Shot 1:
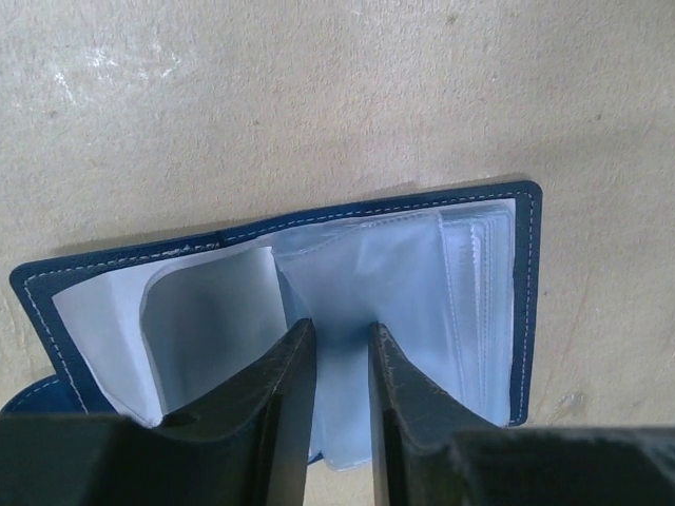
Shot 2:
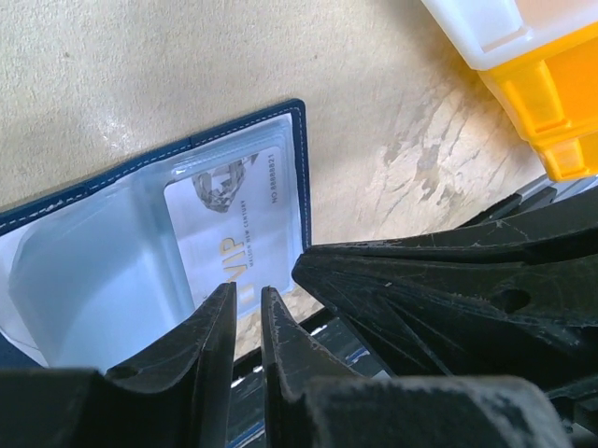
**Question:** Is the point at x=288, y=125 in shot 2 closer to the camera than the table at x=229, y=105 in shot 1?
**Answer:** no

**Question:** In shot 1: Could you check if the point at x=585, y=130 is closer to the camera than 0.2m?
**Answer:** yes

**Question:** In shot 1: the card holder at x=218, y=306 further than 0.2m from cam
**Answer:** no

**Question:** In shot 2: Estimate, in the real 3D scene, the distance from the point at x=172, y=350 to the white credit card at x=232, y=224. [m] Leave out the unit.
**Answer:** 0.101

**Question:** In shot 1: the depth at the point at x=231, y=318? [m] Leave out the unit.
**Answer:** 0.142

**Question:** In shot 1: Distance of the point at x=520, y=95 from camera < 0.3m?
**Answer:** yes

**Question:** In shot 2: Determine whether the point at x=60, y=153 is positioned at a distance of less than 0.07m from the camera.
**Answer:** no

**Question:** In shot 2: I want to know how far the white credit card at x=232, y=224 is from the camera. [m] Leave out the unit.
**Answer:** 0.180

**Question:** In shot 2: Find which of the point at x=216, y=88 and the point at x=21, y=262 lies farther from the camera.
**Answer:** point at x=216, y=88

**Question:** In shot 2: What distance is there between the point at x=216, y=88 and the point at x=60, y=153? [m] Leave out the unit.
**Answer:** 0.063

